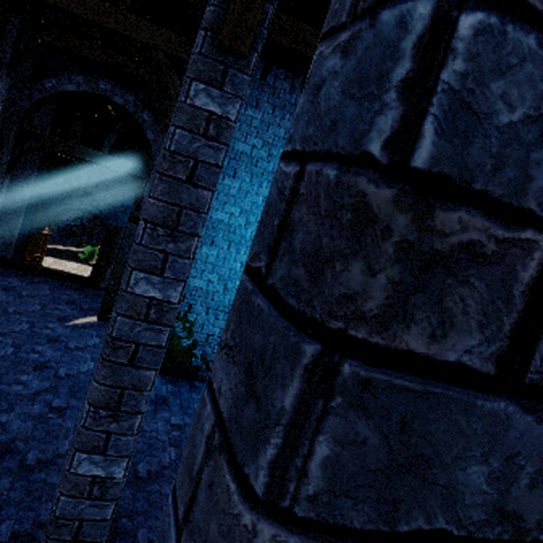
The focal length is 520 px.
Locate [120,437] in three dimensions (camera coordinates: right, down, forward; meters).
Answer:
(-1.26, 1.41, 4.74)

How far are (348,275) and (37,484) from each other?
25.8 feet

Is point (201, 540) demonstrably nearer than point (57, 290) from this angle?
Yes

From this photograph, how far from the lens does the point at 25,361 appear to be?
10.6 metres

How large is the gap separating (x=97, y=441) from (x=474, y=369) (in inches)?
182

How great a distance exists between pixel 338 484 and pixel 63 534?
501 centimetres

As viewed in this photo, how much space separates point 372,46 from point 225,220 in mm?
10869

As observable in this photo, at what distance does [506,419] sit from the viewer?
2.04 feet

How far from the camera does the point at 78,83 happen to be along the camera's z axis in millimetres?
17898

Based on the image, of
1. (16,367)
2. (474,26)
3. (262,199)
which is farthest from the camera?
(262,199)

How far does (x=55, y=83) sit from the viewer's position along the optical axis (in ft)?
58.3

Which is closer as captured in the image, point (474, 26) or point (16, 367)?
point (474, 26)

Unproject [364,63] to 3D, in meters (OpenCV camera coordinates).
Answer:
(0.12, -0.26, 0.62)

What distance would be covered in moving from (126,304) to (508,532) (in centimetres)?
412

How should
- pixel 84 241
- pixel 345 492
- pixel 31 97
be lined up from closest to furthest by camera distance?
pixel 345 492, pixel 31 97, pixel 84 241

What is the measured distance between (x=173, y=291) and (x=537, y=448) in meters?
4.08

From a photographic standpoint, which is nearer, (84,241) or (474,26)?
(474,26)

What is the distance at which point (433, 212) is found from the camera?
547 millimetres

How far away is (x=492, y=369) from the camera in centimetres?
60

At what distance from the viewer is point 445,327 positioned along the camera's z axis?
57cm

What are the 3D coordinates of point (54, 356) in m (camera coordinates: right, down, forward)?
(-4.31, 1.68, 11.23)

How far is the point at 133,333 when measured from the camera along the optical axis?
4564 millimetres

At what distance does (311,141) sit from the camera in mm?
743
